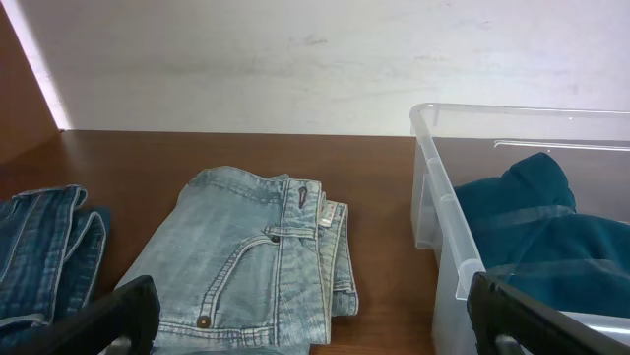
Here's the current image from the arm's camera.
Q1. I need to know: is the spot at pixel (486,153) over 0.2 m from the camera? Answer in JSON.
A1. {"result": true}

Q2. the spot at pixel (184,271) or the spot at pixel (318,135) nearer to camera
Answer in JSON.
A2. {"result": "spot at pixel (184,271)"}

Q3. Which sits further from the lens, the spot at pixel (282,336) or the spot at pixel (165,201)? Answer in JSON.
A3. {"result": "spot at pixel (165,201)"}

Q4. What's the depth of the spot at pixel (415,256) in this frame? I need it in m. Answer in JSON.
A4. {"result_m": 0.345}

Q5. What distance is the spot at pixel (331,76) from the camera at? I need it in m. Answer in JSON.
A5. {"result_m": 0.578}

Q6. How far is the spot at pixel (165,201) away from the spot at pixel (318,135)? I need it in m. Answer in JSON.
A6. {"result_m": 0.309}

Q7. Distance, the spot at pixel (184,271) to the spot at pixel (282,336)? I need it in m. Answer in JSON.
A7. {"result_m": 0.108}

